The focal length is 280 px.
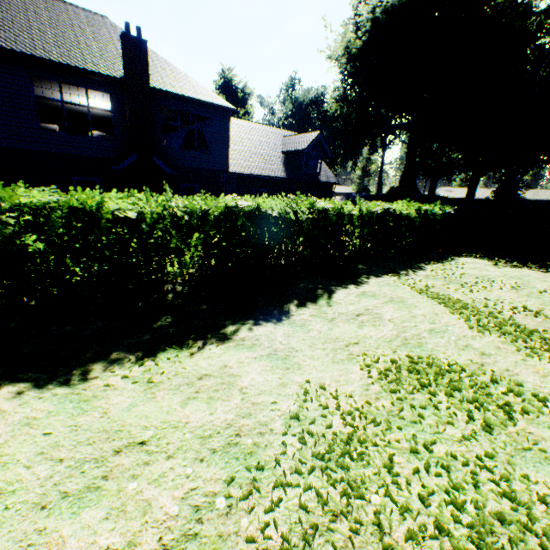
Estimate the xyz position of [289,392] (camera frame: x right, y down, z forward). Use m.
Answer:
(0.20, 1.67, 3.91)

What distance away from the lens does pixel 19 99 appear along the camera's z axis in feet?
35.9

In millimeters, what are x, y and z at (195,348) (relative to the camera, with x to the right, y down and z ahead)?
(-1471, 1360, 5090)

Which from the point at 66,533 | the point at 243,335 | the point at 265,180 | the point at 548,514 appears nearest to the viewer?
the point at 66,533

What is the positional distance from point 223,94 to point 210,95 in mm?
41456

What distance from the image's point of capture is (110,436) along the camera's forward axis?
3.18 meters

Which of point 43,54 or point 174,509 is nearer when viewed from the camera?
point 174,509

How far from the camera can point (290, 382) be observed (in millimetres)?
4137

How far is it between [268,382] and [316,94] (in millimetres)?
70480

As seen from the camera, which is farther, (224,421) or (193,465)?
(224,421)

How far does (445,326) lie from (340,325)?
226cm

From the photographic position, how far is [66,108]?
1750 cm

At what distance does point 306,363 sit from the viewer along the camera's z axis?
4715 mm

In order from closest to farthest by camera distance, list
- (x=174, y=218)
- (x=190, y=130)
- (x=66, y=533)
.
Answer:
(x=66, y=533) < (x=174, y=218) < (x=190, y=130)

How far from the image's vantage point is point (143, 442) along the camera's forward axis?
312cm

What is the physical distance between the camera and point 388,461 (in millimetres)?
2783

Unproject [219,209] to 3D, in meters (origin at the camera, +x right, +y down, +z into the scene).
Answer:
(-1.39, -1.65, 6.89)

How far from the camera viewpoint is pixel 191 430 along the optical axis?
329 cm

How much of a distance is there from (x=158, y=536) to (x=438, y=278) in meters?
10.6

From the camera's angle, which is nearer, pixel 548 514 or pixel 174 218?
pixel 548 514

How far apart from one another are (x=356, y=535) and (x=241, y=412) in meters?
1.70

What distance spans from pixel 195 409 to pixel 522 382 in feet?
16.7

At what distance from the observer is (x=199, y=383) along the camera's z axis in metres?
4.09
